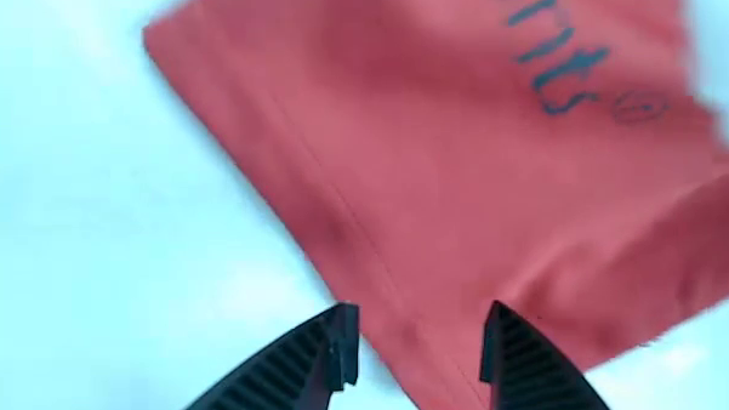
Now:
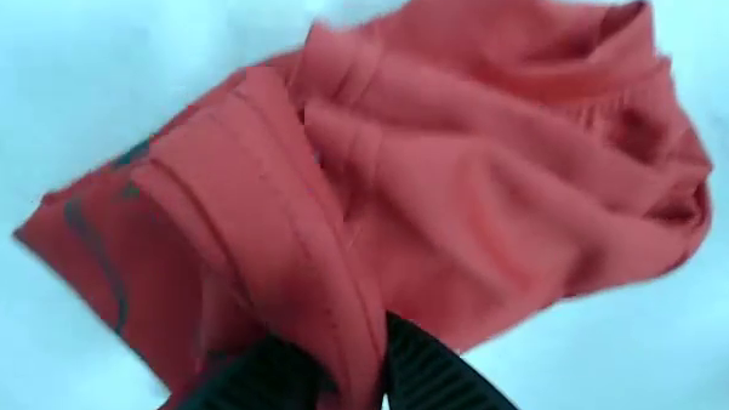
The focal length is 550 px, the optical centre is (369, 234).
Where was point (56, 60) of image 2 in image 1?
out of view
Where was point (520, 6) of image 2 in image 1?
out of view
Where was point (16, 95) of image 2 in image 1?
out of view
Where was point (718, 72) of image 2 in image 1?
out of view
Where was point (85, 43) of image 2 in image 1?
out of view
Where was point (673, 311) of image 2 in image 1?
out of view
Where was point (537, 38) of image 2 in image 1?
out of view
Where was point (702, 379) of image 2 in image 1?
out of view
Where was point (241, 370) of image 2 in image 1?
on the gripper
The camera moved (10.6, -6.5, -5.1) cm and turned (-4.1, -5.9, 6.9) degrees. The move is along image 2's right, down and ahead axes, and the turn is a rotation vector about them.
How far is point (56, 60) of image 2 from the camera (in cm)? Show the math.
Same point in image 1: out of view, so can't triangulate
Depth by eye ≈ 15.1 cm
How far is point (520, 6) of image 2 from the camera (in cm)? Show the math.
Same point in image 1: out of view, so can't triangulate
Depth by eye ≈ 13.1 cm
